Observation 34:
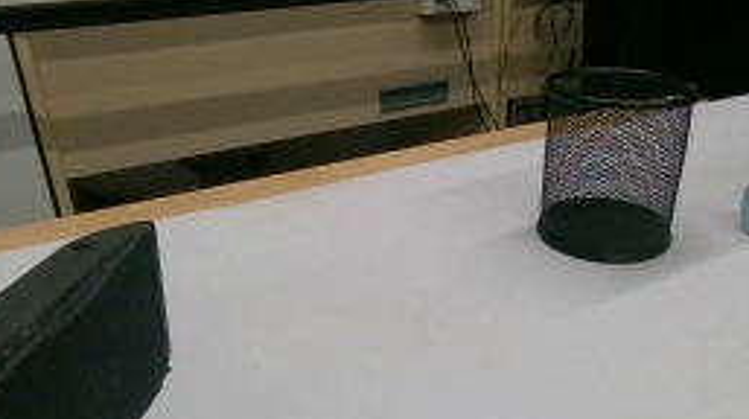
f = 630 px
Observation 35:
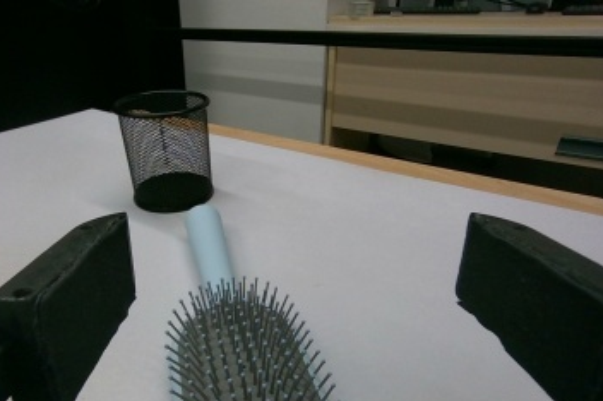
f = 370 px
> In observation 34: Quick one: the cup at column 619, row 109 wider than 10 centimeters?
No.
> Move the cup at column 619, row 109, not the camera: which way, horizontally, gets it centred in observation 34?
left
